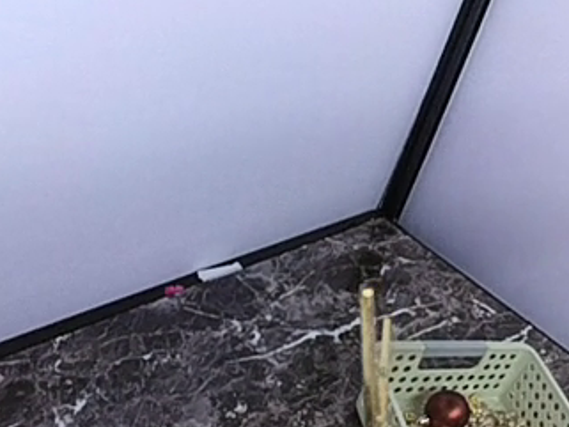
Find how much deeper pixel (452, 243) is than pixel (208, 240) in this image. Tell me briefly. Looks like 23.2 cm.
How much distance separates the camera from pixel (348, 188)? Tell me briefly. About 92.4 cm from the camera.
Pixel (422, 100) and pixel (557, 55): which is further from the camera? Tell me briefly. Pixel (422, 100) is further away.
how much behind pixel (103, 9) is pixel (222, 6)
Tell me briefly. About 8.6 cm.
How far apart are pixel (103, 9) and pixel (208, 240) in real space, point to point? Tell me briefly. Around 34.3 cm.
